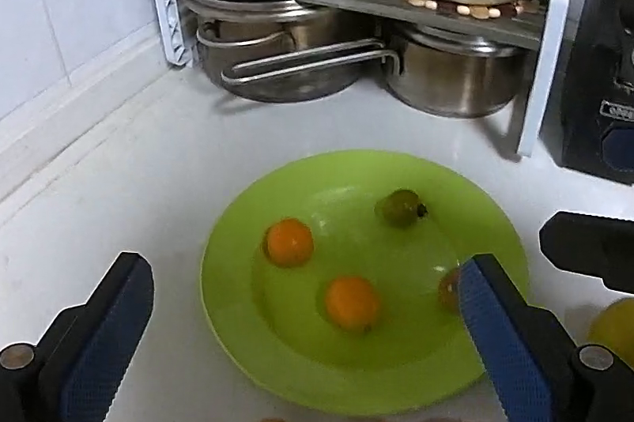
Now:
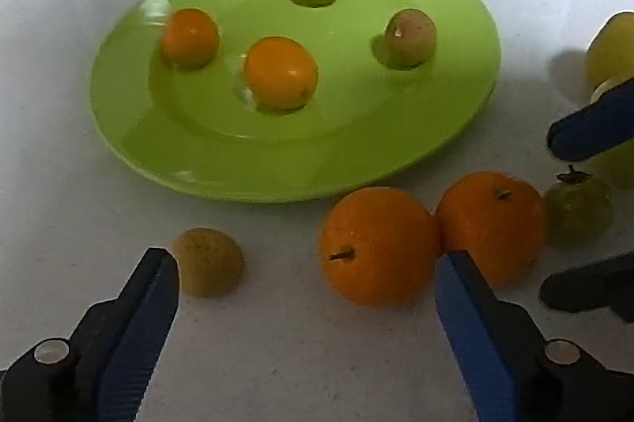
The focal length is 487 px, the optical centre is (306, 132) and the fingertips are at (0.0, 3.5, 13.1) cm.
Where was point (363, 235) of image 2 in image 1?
out of view
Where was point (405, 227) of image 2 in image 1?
out of view
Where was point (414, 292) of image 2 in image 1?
out of view
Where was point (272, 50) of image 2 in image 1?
[349, 288]
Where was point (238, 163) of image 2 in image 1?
[306, 372]
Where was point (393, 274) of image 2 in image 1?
out of view
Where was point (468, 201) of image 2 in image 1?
out of view
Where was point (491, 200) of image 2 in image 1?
out of view
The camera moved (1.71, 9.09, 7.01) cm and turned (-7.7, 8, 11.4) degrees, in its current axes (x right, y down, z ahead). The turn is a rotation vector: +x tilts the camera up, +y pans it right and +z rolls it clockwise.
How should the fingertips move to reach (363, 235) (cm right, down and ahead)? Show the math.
In image 1: out of view, so can't triangulate
Depth ≈ 14.8 cm
Right of the camera = (x − centre x) × depth / focal length = (363 − 306) × 14.8 / 487 = 1.7 cm
Down from the camera = (y − centre y) × depth / focal length = (235 − 132) × 14.8 / 487 = 3.1 cm
From the fingertips = (right, down, depth) − fingertips = (1.7, 3.1, 14.8) − (0.0, 3.5, 13.1) = (1.7, -0.4, 1.7) cm
Is that point where the fingertips would close? no
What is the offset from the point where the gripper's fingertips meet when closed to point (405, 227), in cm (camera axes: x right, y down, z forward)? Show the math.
In image 1: out of view, so can't triangulate
Depth ≈ 15.0 cm
Right of the camera ≈ 3.2 cm
Down from the camera ≈ 3.0 cm
From the fingertips = (right, down, depth) − fingertips = (3.2, 3.0, 15.0) − (0.0, 3.5, 13.1) = (3.2, -0.5, 1.9) cm
Is that point where the fingertips would close? no
